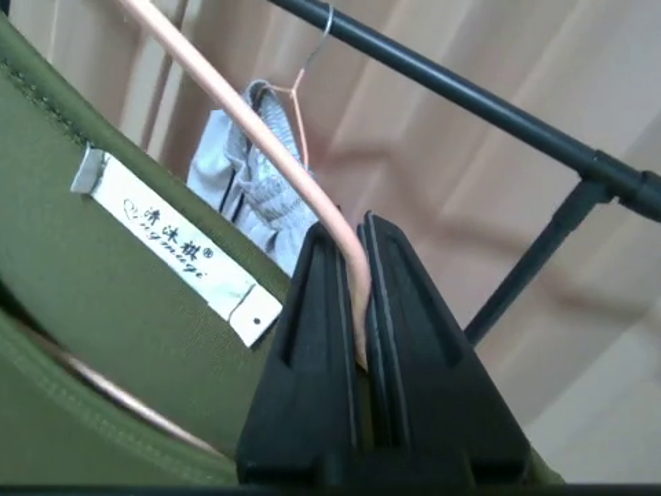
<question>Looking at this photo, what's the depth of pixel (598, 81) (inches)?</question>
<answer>20.2 inches</answer>
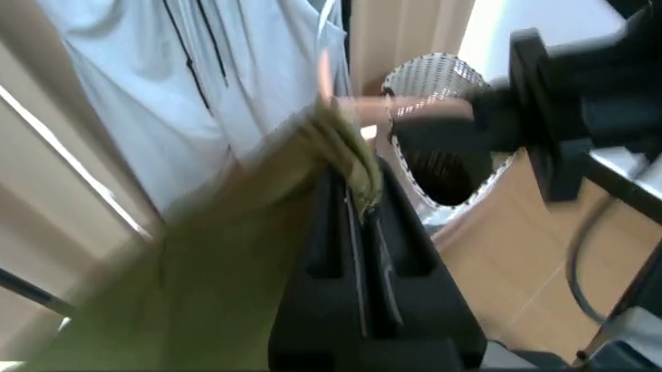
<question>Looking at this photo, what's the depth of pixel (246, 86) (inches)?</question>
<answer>22.6 inches</answer>
